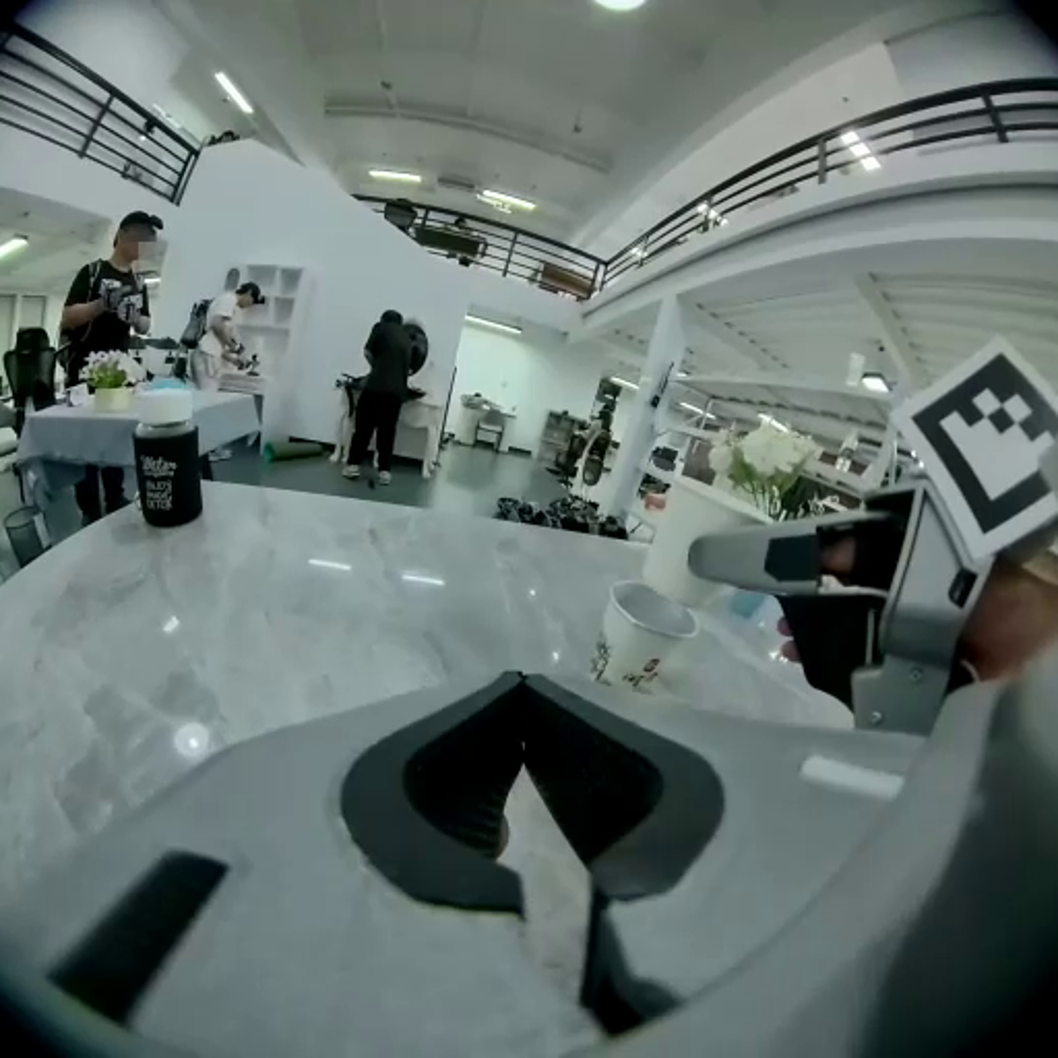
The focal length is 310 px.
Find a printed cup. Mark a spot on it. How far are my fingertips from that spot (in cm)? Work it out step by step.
Where the fingertips would meet: pixel (546, 665), depth ~ 11.0 cm
Printed cup: pixel (645, 639), depth ~ 21.0 cm
Ahead = object depth - fingertip depth = 21.0 - 11.0 = 10.0 cm
Right of the fingertips ~ 7.9 cm
Down from the fingertips ~ 3.2 cm
Total distance = sqrt(ahead**2 + right**2 + down**2) = sqrt(10.0**2 + 7.9**2 + 3.2**2) = 13.1 cm
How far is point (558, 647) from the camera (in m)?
0.291
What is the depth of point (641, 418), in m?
2.748
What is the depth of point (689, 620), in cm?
22.2
